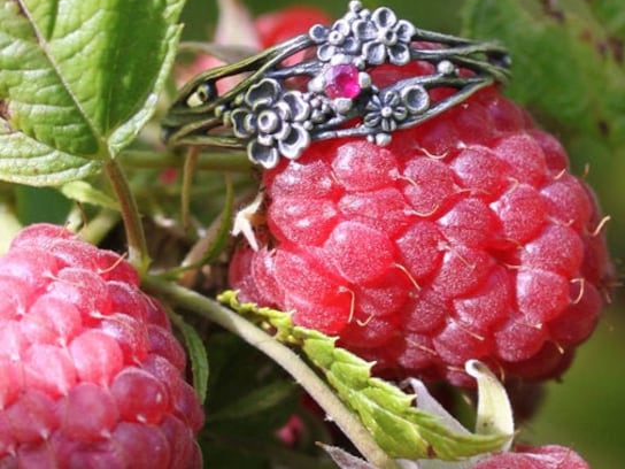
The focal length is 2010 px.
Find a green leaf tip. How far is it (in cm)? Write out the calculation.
Position in the image: (377, 394)
Opposite edges: (221, 295), (485, 452)
Size in the image = √((485 − 221)² + (452 − 295)²) = 307 px
True size ≈ 1.7 cm
Distance = focal length × true size ÷ size in the image = 2010 × 1.7 ÷ 307 = 11.1 cm
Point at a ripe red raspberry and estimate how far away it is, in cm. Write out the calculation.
Position in the image: (437, 246)
Opposite edges: (244, 250), (606, 256)
Size in the image = √((606 − 244)² + (256 − 250)²) = 362 px
True size ≈ 2.1 cm
Distance = focal length × true size ÷ size in the image = 2010 × 2.1 ÷ 362 = 11.7 cm
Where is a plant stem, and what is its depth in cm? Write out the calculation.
Position in the image: (280, 359)
Opposite edges: (145, 276), (395, 462)
Size in the image = √((395 − 145)² + (462 − 276)²) = 312 px
True size ≈ 1.8 cm
Distance = focal length × true size ÷ size in the image = 2010 × 1.8 ÷ 312 = 11.6 cm
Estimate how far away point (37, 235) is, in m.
0.112
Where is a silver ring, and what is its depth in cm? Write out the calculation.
Position in the image: (331, 86)
Opposite edges: (162, 124), (503, 48)
Size in the image = √((503 − 162)² + (124 − 48)²) = 349 px
True size ≈ 2.1 cm
Distance = focal length × true size ÷ size in the image = 2010 × 2.1 ÷ 349 = 12.1 cm
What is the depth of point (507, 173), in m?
0.120
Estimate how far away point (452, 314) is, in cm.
11.8
